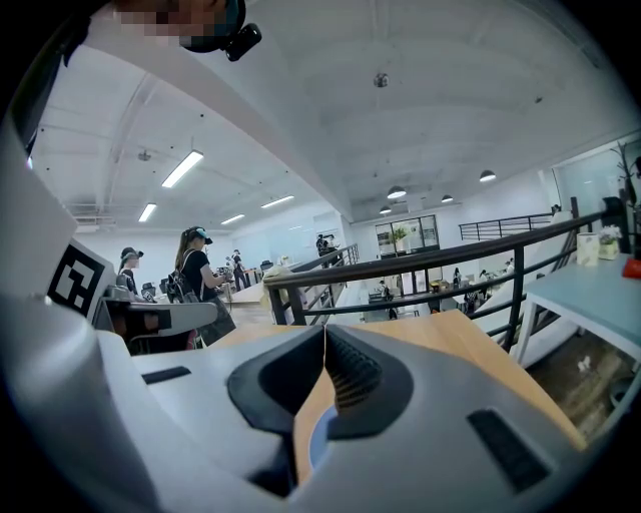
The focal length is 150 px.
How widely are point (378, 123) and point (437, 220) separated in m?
4.765

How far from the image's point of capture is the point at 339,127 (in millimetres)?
2602

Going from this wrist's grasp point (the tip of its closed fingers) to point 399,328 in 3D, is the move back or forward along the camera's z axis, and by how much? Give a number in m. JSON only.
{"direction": "forward", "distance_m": 0.436}

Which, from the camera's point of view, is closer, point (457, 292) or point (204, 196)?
point (457, 292)

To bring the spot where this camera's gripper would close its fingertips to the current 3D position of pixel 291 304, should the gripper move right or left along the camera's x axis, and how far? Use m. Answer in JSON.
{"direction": "left", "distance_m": 0.200}

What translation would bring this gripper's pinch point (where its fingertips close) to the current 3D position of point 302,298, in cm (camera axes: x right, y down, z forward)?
(-14.0, 23.5, 81.6)

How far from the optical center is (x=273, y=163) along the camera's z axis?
11.832 ft

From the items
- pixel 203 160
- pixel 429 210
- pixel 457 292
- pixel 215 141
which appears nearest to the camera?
pixel 457 292

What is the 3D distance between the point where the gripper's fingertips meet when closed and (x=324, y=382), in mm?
409

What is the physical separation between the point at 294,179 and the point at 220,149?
2.411m

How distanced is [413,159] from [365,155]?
157.6 centimetres

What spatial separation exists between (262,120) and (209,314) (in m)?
1.335

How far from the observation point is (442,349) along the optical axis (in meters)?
0.355

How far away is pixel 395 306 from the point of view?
2.381 ft

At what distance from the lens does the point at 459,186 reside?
4694 millimetres

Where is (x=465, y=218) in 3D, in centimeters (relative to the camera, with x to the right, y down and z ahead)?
(596.8, -144.7, 502.3)

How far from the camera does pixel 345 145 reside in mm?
3189

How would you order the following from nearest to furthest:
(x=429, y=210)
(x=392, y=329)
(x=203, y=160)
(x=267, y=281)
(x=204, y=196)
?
(x=392, y=329) < (x=267, y=281) < (x=203, y=160) < (x=204, y=196) < (x=429, y=210)

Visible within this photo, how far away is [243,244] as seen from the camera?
19.285 feet

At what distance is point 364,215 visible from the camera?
6.128 m

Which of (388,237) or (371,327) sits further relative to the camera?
(388,237)

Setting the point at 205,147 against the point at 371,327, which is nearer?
the point at 371,327

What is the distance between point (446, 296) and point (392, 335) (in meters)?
0.406

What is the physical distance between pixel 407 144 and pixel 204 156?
4.873 meters

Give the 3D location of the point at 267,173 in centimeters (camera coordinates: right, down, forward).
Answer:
(-172.6, -233.4, 399.9)

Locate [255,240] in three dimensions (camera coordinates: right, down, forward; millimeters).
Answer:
(-2853, -473, 5769)

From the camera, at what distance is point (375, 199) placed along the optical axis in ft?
19.158
